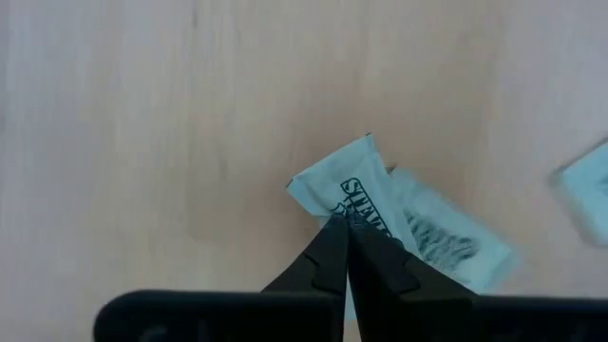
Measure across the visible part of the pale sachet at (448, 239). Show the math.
Real size ≈ 5.3 cm
Edge pixels: (398, 203), (502, 278)
Size in pixels = √((502 - 398)² + (278 - 203)²) = 128 px
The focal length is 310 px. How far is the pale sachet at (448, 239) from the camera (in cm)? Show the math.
Distance = focal length × real size / size in pixels = 310 × 5.3 / 128 = 12.8 cm
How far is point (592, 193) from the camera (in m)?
0.119
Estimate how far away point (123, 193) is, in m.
0.125
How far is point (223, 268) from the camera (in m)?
0.127
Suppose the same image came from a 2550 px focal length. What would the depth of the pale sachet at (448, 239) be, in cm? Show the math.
Distance = focal length × real size / size in pixels = 2550 × 5.3 / 128 = 105.6 cm
